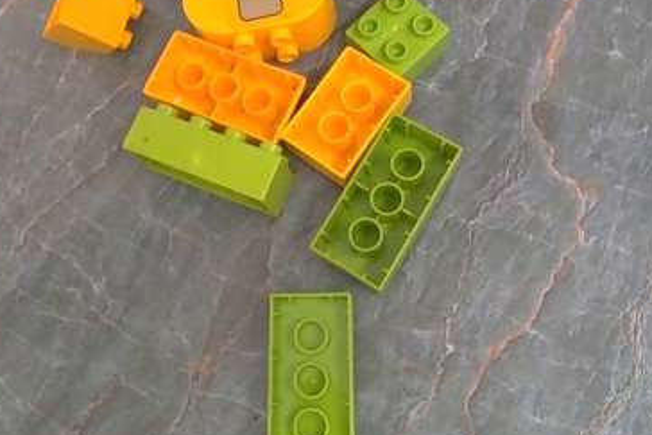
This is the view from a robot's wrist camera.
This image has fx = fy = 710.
> Please tell me if, in the camera image, the end effector must shift up or down to be aimed at the flat lime brick at (310, 383).
down
> 7 inches forward along the gripper axis — would that still leave it short of the flat lime brick at (310, 383)? (Y/N)
N
> How far should you strafe to line up with the flat lime brick at (310, 383) in inches?
0.1 inches left
